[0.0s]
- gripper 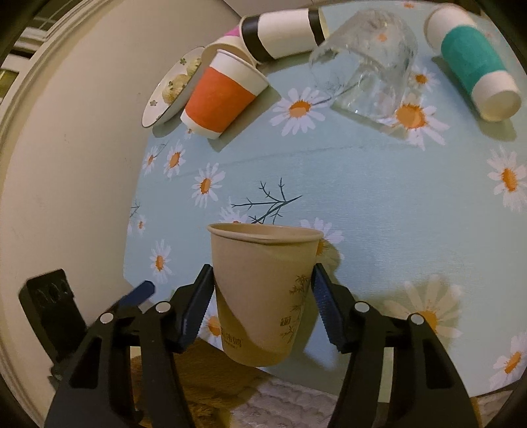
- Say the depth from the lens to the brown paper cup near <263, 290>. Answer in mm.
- 92 mm.
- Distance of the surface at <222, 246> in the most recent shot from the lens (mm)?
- 95 mm.
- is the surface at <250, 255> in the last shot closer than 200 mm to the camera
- Yes.
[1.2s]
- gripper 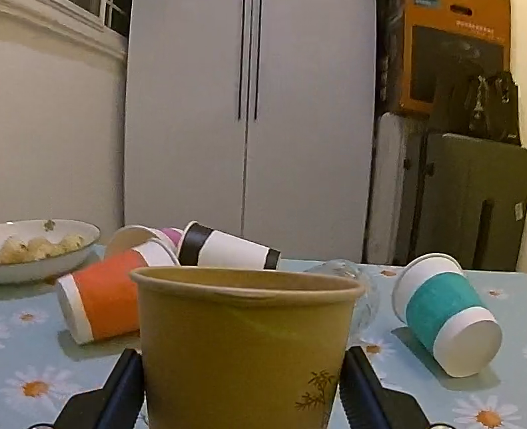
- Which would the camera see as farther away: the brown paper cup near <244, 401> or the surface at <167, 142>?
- The surface at <167, 142>.
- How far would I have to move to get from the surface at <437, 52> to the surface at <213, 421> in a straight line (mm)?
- 1444 mm.
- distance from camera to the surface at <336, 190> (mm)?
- 1633 mm.
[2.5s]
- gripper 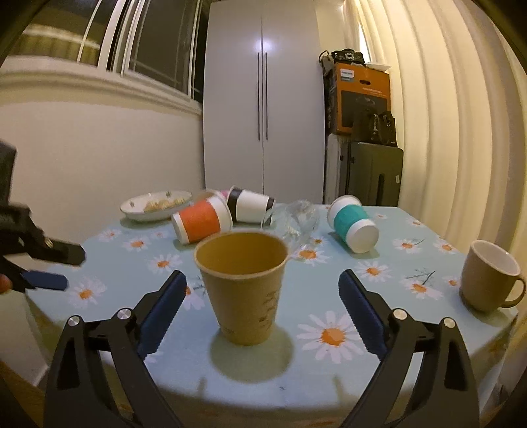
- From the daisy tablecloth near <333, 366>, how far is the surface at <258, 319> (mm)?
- 77 mm.
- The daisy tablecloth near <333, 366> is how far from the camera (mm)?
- 125 mm.
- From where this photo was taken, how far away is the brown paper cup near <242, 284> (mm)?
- 118 mm.
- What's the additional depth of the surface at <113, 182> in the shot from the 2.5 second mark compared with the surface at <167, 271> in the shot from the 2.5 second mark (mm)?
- 420 mm.
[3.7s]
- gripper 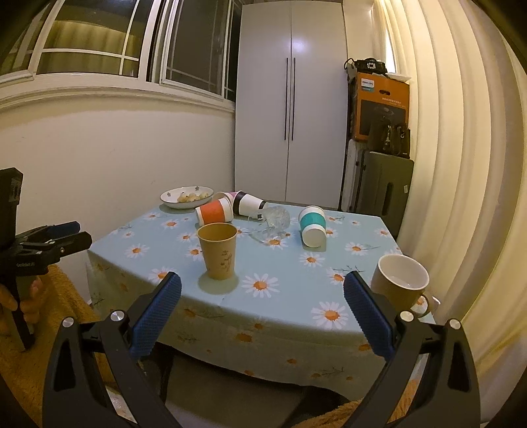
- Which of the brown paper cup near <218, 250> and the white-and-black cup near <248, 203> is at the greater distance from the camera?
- The white-and-black cup.
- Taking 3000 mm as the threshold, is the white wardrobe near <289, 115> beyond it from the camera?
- No.
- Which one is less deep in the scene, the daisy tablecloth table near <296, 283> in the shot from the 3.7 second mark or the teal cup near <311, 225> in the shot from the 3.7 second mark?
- The daisy tablecloth table.
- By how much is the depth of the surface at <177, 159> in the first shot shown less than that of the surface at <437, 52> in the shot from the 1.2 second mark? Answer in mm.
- 966 mm.
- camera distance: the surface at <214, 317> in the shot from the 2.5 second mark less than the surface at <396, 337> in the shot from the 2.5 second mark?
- No.
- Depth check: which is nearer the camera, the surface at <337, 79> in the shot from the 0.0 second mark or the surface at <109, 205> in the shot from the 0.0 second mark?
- The surface at <337, 79> in the shot from the 0.0 second mark.
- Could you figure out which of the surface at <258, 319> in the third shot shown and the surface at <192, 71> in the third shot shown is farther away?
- The surface at <192, 71> in the third shot shown.
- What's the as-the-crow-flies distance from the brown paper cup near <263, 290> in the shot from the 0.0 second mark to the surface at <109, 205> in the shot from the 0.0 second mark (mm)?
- 653 mm.
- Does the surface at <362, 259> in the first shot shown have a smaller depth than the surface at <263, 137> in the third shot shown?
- Yes.
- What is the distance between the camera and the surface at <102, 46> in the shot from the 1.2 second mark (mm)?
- 1347 mm.
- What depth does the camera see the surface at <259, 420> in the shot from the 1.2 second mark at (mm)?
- 89 mm.
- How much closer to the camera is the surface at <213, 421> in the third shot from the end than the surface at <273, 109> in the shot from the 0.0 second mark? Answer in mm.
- 101 mm.
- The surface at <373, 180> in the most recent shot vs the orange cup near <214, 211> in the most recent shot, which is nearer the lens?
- The orange cup near <214, 211> in the most recent shot.
